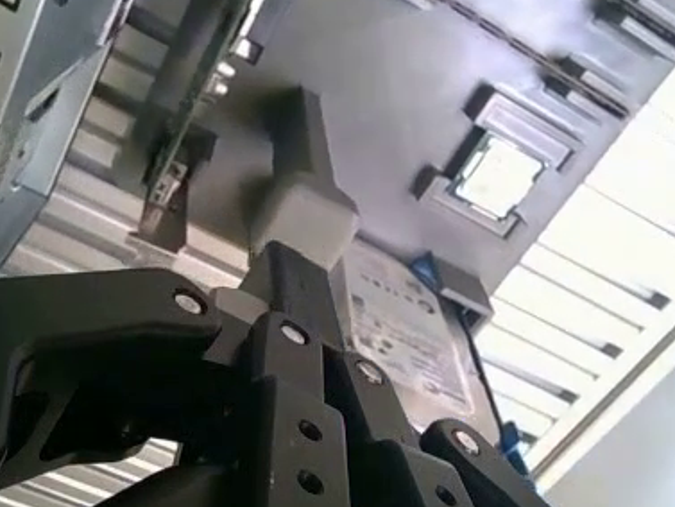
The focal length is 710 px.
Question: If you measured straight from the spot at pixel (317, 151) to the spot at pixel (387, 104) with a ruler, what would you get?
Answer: 9.5 cm

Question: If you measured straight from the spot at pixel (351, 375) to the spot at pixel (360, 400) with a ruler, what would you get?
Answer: 0.7 cm

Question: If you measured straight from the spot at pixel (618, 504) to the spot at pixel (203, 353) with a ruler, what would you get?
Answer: 163.5 cm

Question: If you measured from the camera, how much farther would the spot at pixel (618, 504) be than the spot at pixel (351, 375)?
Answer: 141.4 cm

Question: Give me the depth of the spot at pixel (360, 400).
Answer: 11.2 cm

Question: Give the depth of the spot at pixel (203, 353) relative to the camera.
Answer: 10.9 cm

